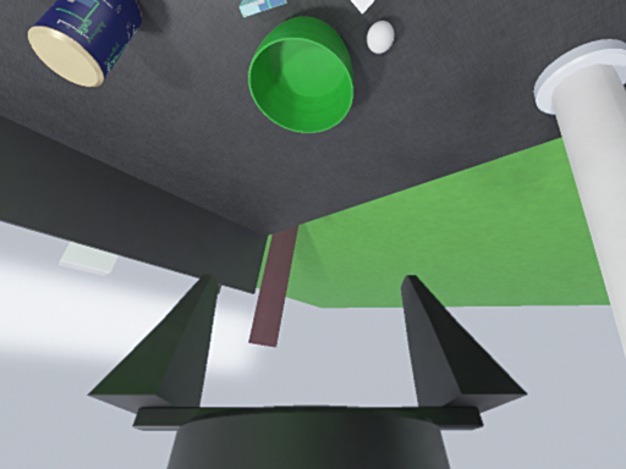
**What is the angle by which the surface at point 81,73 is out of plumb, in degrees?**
90 deg.

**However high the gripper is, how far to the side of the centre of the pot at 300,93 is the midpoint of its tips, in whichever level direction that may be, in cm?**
13.2 centimetres.

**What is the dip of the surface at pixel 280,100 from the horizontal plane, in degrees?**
77 deg.

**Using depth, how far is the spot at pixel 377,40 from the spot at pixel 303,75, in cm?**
12.2 centimetres.

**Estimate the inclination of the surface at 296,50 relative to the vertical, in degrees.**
90 deg.

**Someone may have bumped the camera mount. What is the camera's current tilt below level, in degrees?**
24 deg.

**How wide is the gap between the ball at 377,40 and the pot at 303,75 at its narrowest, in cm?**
2.5 centimetres.

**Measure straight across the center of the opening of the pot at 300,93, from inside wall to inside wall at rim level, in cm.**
13.4 centimetres.

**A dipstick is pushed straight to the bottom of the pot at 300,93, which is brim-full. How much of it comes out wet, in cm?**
6.2 centimetres.

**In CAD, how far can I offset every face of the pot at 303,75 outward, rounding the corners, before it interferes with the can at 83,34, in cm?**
15.3 centimetres.

